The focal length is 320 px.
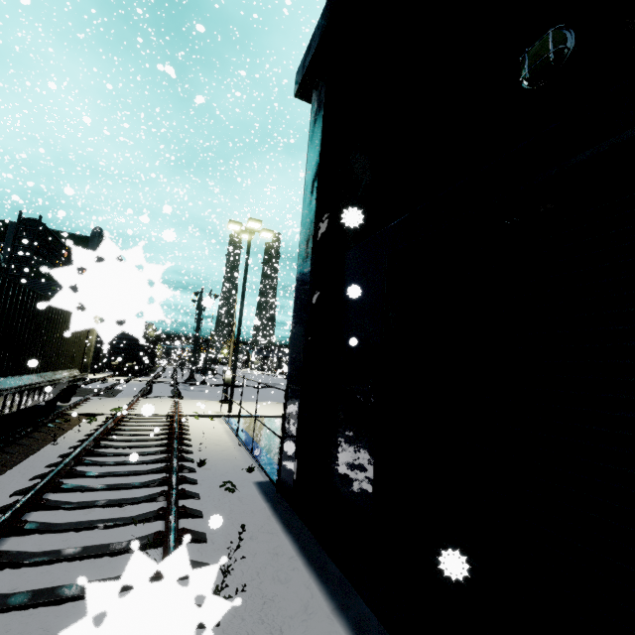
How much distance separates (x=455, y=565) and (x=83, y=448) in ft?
29.2

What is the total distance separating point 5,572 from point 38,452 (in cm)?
584

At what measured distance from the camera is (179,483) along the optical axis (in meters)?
6.44

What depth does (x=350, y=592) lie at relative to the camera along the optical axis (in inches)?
152

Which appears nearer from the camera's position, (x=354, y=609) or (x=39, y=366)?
(x=354, y=609)

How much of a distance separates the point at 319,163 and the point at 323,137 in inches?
25.5

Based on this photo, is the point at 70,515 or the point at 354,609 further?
the point at 70,515

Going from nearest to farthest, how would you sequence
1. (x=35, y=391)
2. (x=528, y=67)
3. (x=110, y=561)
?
1. (x=528, y=67)
2. (x=110, y=561)
3. (x=35, y=391)

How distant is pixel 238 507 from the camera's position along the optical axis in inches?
232

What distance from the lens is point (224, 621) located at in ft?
10.4

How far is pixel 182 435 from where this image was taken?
1065 cm

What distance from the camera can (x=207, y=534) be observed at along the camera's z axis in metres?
4.76

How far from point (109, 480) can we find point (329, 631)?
17.7ft

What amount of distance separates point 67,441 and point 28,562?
21.7 ft

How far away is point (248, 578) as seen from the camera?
3916 millimetres

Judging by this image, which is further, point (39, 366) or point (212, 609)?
point (39, 366)

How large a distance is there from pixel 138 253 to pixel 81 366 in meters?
17.6

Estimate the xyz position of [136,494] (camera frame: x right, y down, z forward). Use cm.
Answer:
(-334, 327, 586)

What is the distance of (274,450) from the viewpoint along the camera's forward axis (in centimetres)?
989

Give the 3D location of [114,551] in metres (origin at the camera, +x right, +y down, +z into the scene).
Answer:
(-2.60, 3.00, 4.07)

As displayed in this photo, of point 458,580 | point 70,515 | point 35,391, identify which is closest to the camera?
point 458,580

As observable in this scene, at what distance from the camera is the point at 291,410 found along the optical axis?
674cm

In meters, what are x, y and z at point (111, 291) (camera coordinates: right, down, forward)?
(-0.26, -0.03, 0.39)
